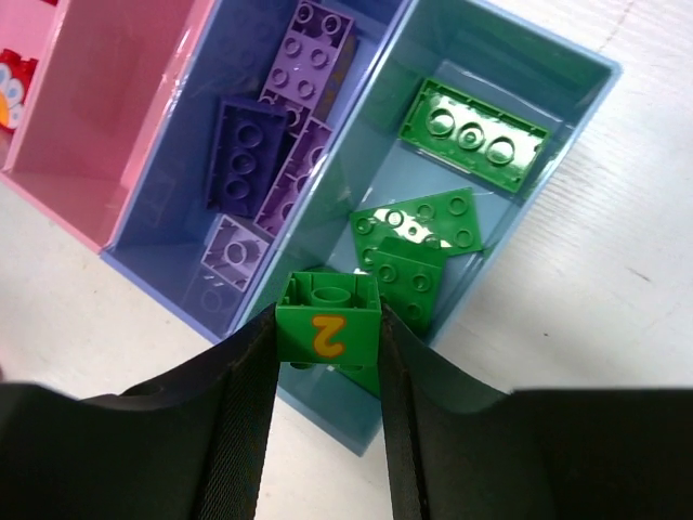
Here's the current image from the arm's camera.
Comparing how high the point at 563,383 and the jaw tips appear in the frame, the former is lower.
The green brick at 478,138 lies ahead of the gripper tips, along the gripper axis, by 96 mm.
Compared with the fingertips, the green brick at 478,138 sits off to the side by 69 mm right.
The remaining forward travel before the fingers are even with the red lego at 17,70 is 169 mm.
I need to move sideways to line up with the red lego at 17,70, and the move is 194 mm left.
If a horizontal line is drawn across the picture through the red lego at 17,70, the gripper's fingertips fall below it.
